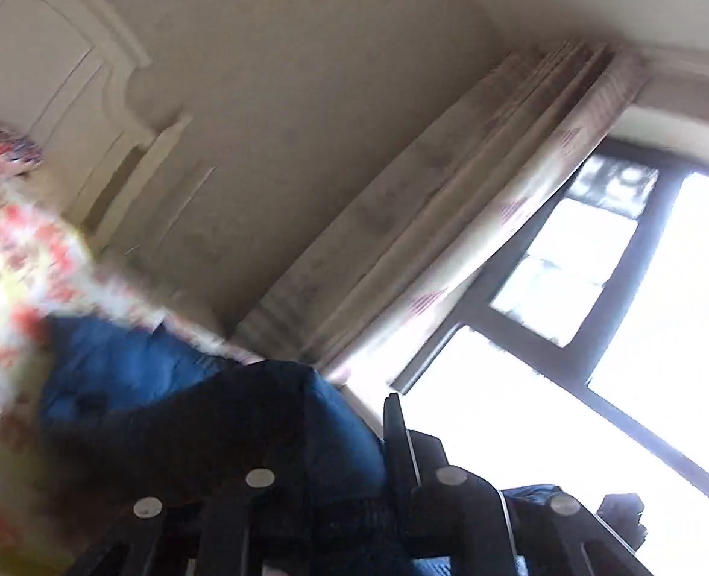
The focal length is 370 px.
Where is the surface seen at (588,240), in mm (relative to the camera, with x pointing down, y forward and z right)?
(-209, 1311, 959)

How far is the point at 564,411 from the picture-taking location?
107.2 centimetres

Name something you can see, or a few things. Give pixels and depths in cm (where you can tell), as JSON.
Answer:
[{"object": "patterned curtain", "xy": [448, 219], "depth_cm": 111.3}, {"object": "window", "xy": [629, 339]}]

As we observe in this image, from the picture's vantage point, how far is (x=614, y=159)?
141.8 cm

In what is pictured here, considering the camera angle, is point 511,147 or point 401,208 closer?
point 511,147

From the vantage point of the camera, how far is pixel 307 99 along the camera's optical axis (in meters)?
1.367

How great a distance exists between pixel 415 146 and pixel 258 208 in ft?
2.314

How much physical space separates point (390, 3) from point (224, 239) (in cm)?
132.0

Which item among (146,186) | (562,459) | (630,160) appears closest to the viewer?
(562,459)

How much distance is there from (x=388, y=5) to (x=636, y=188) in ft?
4.573

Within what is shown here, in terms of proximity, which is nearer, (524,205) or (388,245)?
(524,205)

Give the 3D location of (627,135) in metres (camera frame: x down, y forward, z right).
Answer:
(-0.810, 1.408, 1.385)

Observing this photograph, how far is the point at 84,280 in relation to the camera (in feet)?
1.744

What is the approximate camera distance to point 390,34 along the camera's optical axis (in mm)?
1415

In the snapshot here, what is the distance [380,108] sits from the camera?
1.526 metres

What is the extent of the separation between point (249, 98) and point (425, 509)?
147.5 cm

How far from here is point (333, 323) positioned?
1.174 meters

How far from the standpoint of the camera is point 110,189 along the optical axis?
1079 millimetres
